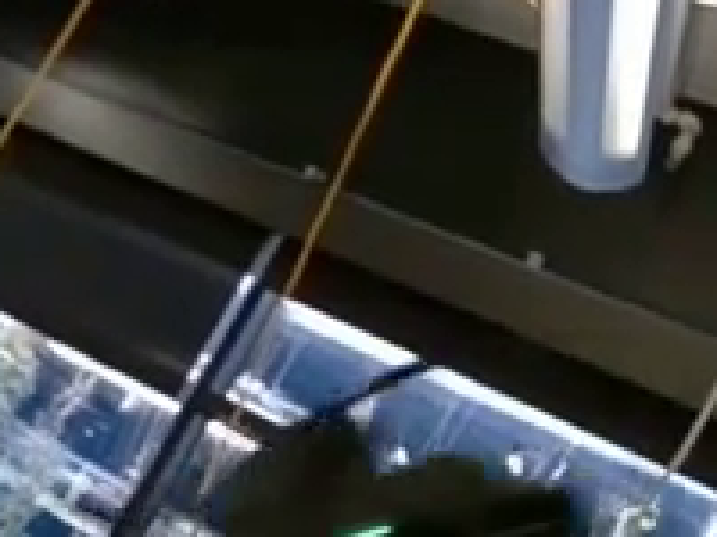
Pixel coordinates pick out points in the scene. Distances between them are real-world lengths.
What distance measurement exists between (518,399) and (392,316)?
423 mm

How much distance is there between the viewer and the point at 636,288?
337.8cm

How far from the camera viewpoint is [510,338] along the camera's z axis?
3.430 meters

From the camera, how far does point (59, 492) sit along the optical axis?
337.1cm

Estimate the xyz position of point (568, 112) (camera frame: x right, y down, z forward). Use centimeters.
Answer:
(35.5, -26.8, 223.3)

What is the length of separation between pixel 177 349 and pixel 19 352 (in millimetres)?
508

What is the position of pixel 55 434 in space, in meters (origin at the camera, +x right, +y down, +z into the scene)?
(-0.922, 0.503, 3.426)

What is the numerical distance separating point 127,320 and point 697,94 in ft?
5.696

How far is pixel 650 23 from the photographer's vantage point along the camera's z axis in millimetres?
2032

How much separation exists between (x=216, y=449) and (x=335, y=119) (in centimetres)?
104.1

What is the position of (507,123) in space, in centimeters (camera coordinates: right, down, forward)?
(40.0, -40.3, 355.7)

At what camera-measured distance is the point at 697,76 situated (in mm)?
3496

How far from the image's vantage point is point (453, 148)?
3.548 m

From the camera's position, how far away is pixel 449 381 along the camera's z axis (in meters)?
3.409

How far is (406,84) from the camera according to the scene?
362.2 cm

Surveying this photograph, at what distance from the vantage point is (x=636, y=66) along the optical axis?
2.112 metres
